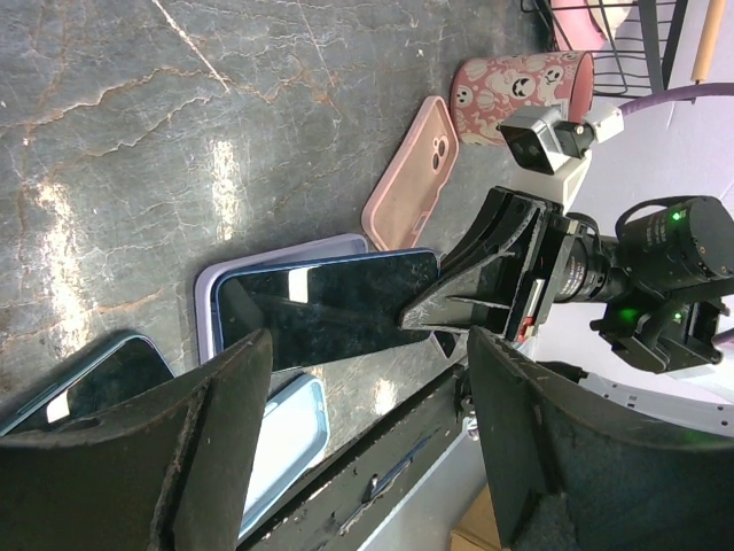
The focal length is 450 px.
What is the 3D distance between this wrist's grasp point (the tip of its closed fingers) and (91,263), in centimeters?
14.3

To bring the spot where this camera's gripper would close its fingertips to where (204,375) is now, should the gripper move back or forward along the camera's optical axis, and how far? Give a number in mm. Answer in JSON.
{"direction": "back", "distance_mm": 51}

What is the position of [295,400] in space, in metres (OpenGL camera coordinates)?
(-0.059, -0.093, -0.341)

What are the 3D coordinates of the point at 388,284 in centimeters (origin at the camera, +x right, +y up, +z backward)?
(1.0, -0.4, -29.5)

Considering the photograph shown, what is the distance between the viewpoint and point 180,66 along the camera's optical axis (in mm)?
222

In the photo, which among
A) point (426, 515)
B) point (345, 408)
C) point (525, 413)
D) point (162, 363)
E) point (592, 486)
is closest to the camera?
point (592, 486)

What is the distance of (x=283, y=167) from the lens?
29.0cm

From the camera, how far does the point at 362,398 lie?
0.430 meters

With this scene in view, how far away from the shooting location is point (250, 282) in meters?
0.257

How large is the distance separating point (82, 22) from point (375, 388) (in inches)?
14.14

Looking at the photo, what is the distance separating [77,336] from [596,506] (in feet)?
0.732

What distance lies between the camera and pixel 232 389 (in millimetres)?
106

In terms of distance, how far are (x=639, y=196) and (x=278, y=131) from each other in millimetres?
725

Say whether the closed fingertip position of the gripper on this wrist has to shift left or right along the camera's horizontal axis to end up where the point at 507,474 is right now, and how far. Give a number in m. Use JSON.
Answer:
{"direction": "right", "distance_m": 0.033}

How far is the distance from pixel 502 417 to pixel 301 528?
0.344 metres

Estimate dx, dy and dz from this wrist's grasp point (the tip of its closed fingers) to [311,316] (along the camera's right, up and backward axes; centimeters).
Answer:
(-3.7, -0.5, -12.9)

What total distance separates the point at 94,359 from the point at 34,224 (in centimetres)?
6.6

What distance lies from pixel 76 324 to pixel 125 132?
0.301ft

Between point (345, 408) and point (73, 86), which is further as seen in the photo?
point (345, 408)

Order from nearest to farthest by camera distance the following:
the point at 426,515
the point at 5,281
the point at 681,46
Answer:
the point at 5,281, the point at 426,515, the point at 681,46

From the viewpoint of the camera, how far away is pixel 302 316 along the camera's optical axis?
276 millimetres

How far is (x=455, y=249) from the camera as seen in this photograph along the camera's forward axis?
32.7 centimetres

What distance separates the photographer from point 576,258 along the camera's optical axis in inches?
12.73

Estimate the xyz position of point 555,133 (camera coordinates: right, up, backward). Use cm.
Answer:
(12.0, 9.5, -29.5)

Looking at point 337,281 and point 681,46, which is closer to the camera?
point 337,281

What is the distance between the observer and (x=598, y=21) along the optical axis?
1.896 feet
